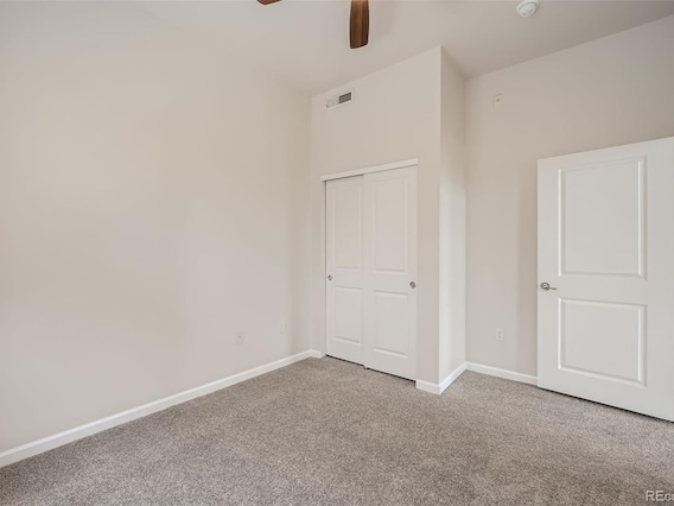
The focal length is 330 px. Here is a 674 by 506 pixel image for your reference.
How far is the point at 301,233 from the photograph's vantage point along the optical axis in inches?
148

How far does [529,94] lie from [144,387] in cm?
408

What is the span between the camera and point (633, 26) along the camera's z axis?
8.21 feet

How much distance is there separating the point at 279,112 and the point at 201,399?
2.82 meters

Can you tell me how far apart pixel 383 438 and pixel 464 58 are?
322 centimetres

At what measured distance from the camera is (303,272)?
3781 mm

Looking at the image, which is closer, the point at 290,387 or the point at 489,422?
the point at 489,422

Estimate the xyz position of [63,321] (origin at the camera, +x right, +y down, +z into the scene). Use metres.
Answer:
(-1.75, 0.44, 2.15)

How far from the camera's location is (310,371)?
3371mm

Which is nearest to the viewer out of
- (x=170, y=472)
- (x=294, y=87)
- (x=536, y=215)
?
(x=170, y=472)

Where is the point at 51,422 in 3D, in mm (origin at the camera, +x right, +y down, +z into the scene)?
(-1786, 1060, 2106)

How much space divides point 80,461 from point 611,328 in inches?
148

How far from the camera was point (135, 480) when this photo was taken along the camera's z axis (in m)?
1.80

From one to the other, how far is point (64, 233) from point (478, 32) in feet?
11.0

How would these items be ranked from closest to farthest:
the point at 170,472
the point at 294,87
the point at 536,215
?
1. the point at 170,472
2. the point at 536,215
3. the point at 294,87

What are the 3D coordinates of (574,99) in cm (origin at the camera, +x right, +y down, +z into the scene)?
(203, -131, 278)

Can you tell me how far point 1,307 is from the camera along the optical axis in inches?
76.1

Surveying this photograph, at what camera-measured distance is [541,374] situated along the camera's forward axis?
2.86m

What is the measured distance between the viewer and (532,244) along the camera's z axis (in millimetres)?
2998

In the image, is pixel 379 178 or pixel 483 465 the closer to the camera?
pixel 483 465

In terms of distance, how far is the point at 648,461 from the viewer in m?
1.89

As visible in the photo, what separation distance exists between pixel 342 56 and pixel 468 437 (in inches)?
127

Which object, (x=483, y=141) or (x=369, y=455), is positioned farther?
(x=483, y=141)
